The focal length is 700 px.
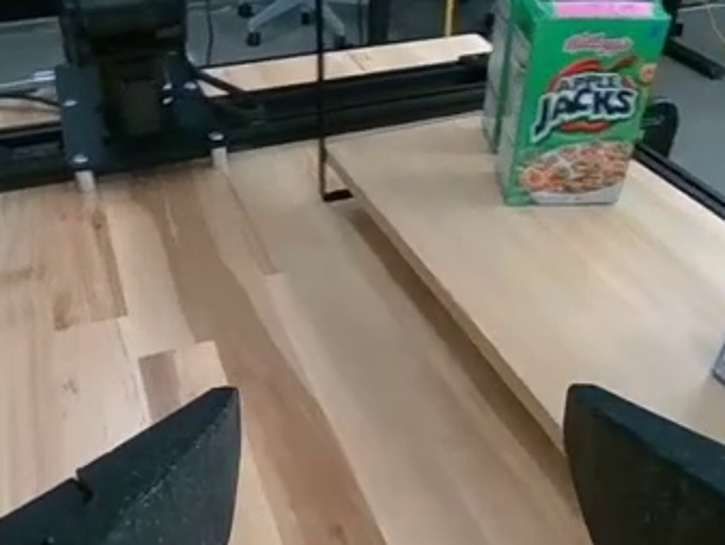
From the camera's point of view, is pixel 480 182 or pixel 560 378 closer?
pixel 560 378

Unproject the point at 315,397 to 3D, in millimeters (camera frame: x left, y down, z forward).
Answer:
(26, 69, 381)

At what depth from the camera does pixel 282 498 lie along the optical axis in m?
0.330

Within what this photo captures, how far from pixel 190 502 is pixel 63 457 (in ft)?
0.995

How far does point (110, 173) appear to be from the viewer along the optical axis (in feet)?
1.785

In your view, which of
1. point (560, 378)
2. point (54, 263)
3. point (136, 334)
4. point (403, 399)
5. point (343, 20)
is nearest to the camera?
point (560, 378)

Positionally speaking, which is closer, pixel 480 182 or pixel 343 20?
pixel 480 182

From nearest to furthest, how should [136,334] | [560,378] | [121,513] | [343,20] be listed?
[121,513]
[560,378]
[136,334]
[343,20]

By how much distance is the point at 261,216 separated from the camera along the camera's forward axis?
518 millimetres

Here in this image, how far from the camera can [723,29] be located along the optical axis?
11.227 feet

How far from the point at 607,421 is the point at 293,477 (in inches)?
10.66

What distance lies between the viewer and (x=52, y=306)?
434 millimetres

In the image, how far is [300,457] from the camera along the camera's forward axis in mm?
348

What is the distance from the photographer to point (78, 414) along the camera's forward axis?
0.367 meters

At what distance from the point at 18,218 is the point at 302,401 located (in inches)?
11.08

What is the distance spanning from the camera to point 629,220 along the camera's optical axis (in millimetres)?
442

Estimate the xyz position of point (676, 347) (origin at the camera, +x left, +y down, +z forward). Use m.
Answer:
(-0.158, 0.038, 0.353)

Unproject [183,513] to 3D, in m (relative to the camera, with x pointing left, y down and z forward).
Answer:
(0.020, 0.027, 0.077)

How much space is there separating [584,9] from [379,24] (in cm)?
255.4

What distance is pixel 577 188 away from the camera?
0.443 meters

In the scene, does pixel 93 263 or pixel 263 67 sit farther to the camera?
pixel 263 67

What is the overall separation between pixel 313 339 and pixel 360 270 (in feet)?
0.243

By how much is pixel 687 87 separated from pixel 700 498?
10.425ft
